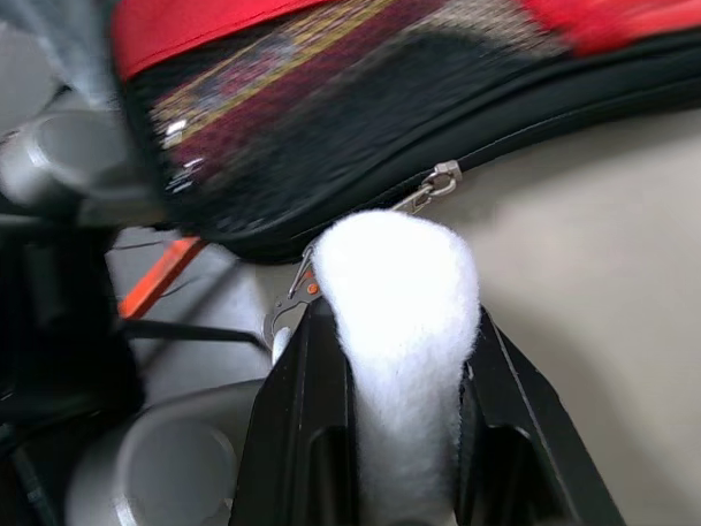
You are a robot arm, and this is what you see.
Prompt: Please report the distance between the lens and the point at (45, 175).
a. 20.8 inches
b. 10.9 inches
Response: b. 10.9 inches

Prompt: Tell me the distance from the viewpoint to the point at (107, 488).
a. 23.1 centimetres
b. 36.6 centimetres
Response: a. 23.1 centimetres

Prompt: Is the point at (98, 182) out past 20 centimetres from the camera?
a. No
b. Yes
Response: b. Yes

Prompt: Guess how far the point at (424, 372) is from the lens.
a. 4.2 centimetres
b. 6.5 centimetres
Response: b. 6.5 centimetres

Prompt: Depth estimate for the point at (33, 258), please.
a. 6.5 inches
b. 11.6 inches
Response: b. 11.6 inches

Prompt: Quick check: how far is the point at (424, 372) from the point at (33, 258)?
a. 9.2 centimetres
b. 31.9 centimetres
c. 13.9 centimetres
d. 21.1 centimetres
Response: b. 31.9 centimetres

